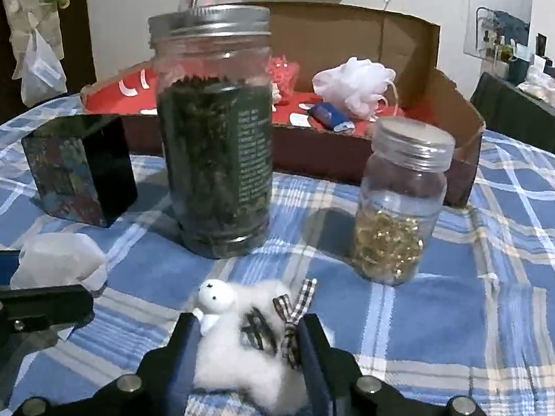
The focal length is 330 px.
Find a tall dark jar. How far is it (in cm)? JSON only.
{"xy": [212, 53], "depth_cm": 11.6}
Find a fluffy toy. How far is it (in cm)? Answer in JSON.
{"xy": [229, 364], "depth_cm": 11.7}
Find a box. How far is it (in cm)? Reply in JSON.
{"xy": [78, 157], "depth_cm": 17.4}
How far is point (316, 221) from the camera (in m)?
0.20
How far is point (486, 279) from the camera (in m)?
0.15
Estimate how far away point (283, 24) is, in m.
0.39
